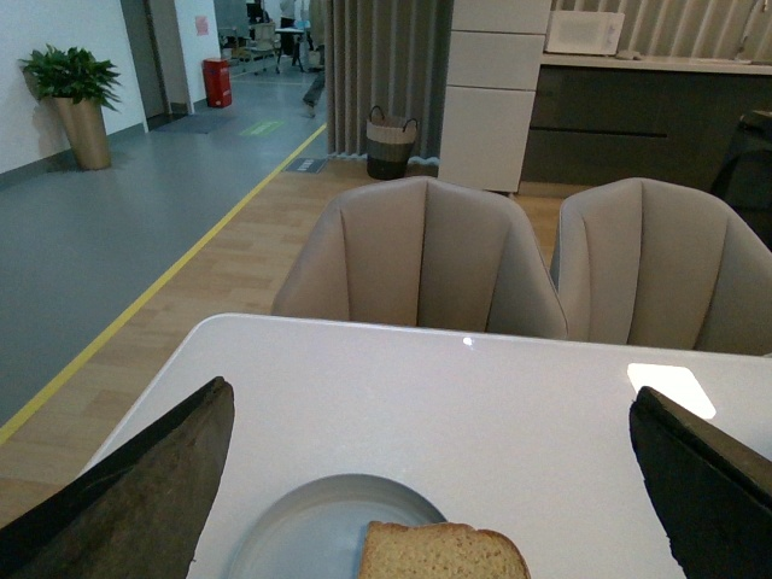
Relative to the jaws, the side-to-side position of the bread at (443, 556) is 39 mm to the right.
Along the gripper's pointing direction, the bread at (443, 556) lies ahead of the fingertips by 156 mm.
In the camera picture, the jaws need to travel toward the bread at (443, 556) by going down.
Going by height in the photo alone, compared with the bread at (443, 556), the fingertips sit higher.
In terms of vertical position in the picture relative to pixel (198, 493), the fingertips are further up.
